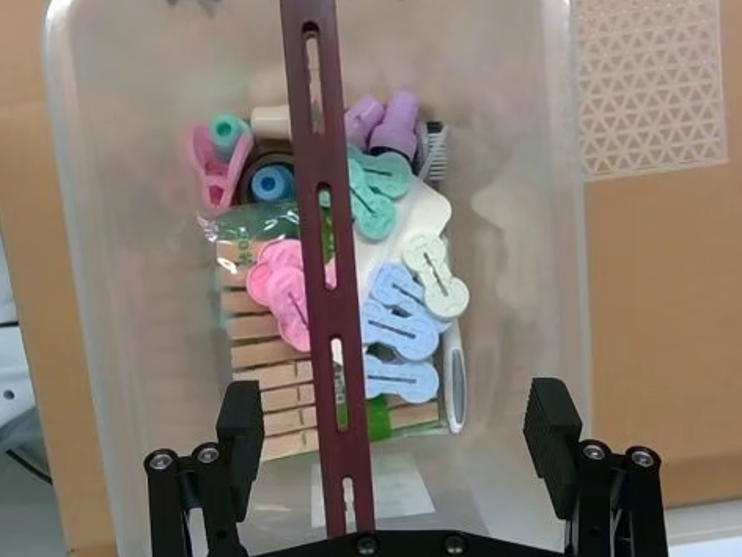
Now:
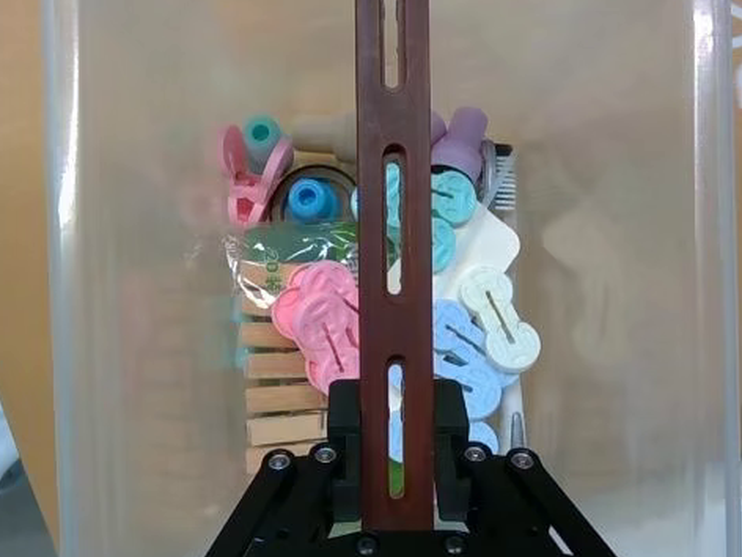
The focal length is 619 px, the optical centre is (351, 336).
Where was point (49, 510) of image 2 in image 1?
[62, 477]
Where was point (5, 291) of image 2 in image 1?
[54, 257]
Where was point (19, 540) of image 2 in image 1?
out of view
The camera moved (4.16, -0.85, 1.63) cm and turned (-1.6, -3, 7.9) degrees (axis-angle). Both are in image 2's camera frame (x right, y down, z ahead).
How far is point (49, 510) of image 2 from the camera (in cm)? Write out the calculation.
In image 1: (62, 477)
Lens distortion: small
With the camera's turn undone = (62, 477) rotated by (1.6, 3, -7.9) degrees = (122, 491)
Shift in x = 122 - 49 = 73 px
Pixels from centre = 122 - 351 = -229 px
Depth = (focal length * move right - pixels from centre * move ahead) / shift = (619 * 4.16 - (-229) * 1.63) / 73 = (2575.04 - (-373.27)) / 73 = 2948.31 / 73 = 40.4 cm
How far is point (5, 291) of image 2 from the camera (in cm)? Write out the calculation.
In image 1: (54, 257)
Lens distortion: small
With the camera's turn undone = (54, 257) rotated by (1.6, 3, -7.9) degrees = (83, 280)
Shift in x = 83 - 5 = 78 px
Pixels from centre = 83 - 351 = -268 px
Depth = (focal length * move right - pixels from centre * move ahead) / shift = (619 * 4.16 - (-268) * 1.63) / 78 = (2575.04 - (-436.84)) / 78 = 3011.88 / 78 = 38.6 cm
